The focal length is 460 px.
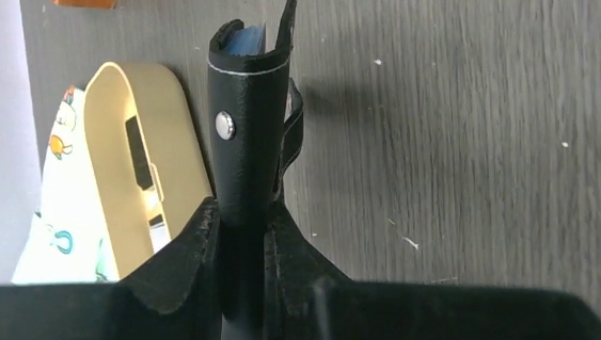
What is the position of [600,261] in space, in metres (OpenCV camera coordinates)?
(0.093, 0.029, 0.156)

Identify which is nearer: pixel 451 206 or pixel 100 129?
pixel 451 206

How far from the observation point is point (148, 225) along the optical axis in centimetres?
35.8

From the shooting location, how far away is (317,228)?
242mm

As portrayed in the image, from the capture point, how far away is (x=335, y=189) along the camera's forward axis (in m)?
0.23

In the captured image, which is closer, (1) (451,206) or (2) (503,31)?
(2) (503,31)

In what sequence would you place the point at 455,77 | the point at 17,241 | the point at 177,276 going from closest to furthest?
the point at 177,276
the point at 455,77
the point at 17,241

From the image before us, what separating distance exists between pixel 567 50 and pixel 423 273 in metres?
0.10

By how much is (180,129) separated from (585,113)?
218 mm

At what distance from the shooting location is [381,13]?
19.7cm

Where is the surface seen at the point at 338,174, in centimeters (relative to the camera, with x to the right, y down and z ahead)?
(1.8, 0.2, 22.6)

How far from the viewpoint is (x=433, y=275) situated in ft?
0.65

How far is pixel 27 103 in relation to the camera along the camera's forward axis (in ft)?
2.01

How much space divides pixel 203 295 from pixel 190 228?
32 mm

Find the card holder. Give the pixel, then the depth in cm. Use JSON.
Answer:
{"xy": [250, 123], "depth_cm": 10.1}

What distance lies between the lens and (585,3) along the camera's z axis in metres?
0.15

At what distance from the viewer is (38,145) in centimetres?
60.2

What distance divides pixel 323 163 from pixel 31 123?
0.56 meters
